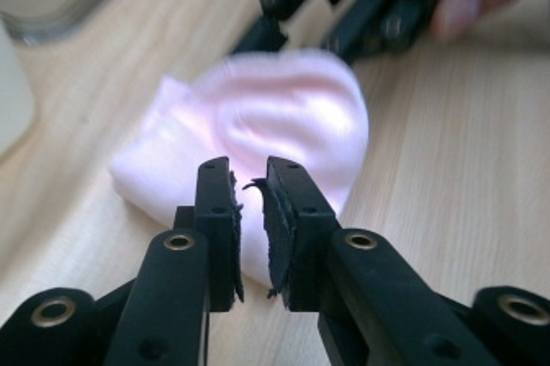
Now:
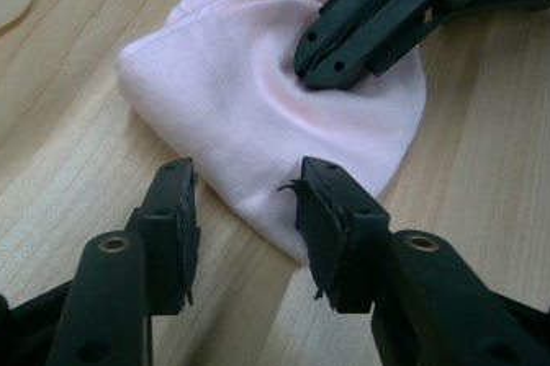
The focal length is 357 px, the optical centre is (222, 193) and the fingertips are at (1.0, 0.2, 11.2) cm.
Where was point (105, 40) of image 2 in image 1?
[93, 139]
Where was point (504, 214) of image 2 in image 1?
[436, 241]
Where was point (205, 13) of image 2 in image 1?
[167, 116]
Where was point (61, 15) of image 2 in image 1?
[58, 124]
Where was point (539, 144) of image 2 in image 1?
[465, 172]
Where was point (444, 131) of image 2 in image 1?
[380, 174]
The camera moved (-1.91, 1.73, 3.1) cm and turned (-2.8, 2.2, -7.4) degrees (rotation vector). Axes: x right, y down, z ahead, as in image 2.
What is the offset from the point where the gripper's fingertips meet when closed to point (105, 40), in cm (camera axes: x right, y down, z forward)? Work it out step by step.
Match in image 1: (93, 139)
Lens distortion: small
Without the rotation = (93, 139) rotated by (2.8, -2.2, 7.4) degrees = (85, 103)
Shift in y = 103 - 40 = 63 px
Pixels from centre = 103 - 193 = -90 px
Depth = (focal length * move down - pixels from centre * move ahead) / shift = (357 * 1.73 - (-90) * 3.1) / 63 = (617.61 - (-279)) / 63 = 896.61 / 63 = 14.2 cm
Right of the camera = (x - centre x) * depth / focal length = (105 - 222) * 14.2 / 357 = -4.7 cm
Down from the camera = (y - centre y) * depth / focal length = (40 - 193) * 14.2 / 357 = -6.1 cm
Offset = (right, down, depth) - fingertips = (-4.7, -6.1, 14.2) - (1.0, 0.2, 11.2) = (-5.7, -6.3, 3.0) cm
Between the fingers? no
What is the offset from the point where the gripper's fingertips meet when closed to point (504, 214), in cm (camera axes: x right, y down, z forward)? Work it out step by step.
Match in image 1: (436, 241)
Lens distortion: small
Without the rotation = (436, 241) rotated by (2.8, -2.2, 7.4) degrees = (410, 248)
Shift in x = 410 - 504 = -94 px
Pixels from centre = 410 - 222 = 188 px
Depth = (focal length * move right - pixels from centre * move ahead) / shift = (357 * (-1.91) - 188 * 3.1) / (-94) = (-681.87 - 582.8) / (-94) = -1264.67 / (-94) = 13.5 cm
Right of the camera = (x - centre x) * depth / focal length = (504 - 222) * 13.5 / 357 = 10.7 cm
Down from the camera = (y - centre y) * depth / focal length = (214 - 193) * 13.5 / 357 = 0.8 cm
Offset = (right, down, depth) - fingertips = (10.7, 0.8, 13.5) - (1.0, 0.2, 11.2) = (9.7, 0.6, 2.3) cm
Between the fingers? no
